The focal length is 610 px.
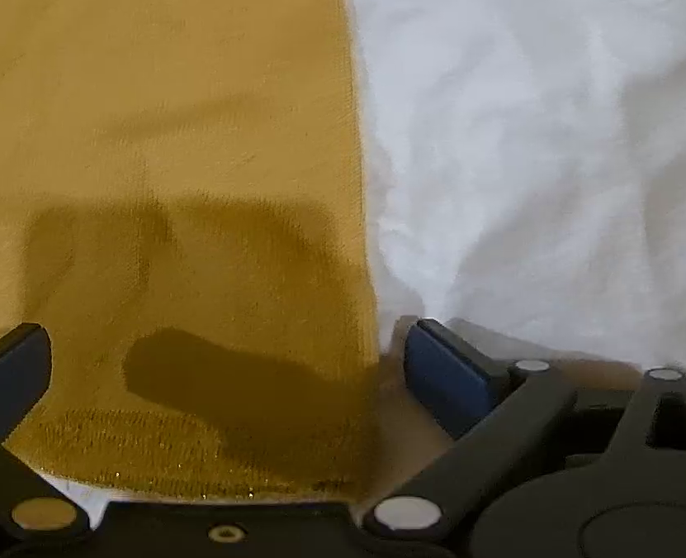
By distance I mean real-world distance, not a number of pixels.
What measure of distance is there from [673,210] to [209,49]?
13.3cm

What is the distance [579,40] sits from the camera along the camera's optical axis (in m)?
0.156

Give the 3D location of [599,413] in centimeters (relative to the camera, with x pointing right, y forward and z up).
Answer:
(4.1, 8.9, -2.2)

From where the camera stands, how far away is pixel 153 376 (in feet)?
0.493

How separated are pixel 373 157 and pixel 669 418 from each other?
0.348 ft

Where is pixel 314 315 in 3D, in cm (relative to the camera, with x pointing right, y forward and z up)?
(-0.7, 15.1, -0.9)

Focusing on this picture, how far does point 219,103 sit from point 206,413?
0.276ft

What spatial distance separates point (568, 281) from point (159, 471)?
0.349 feet

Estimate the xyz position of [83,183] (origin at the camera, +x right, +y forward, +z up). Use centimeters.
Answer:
(-7.5, 16.6, 2.7)

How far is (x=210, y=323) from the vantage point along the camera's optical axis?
0.152 m

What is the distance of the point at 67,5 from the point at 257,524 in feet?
0.653

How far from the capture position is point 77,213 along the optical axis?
0.164 meters

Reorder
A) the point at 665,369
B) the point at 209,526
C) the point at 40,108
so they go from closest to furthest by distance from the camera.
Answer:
the point at 209,526, the point at 665,369, the point at 40,108

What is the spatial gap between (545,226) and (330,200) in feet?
0.182

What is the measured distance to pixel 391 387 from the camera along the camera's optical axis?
0.484 feet

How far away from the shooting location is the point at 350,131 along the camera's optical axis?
6.44 inches

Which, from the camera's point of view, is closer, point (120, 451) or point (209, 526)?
point (209, 526)

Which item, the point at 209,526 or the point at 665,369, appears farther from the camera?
the point at 665,369

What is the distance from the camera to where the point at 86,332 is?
155 mm

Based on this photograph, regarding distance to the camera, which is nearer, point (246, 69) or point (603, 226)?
point (603, 226)

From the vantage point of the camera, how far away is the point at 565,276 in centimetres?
13.2

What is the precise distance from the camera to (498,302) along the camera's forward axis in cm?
13.9

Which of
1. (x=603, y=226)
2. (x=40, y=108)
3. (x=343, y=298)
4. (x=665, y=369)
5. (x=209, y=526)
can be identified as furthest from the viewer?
(x=40, y=108)
